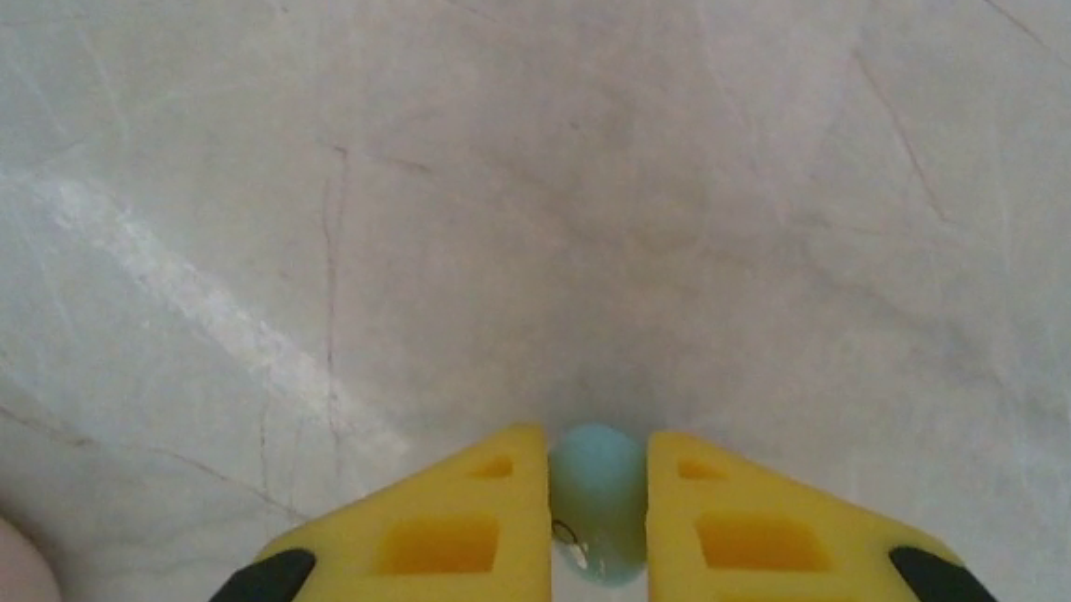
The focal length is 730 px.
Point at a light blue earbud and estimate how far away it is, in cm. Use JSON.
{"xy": [602, 502], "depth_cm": 8.7}
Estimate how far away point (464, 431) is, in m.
0.106
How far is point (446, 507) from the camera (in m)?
0.071
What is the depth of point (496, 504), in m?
0.072
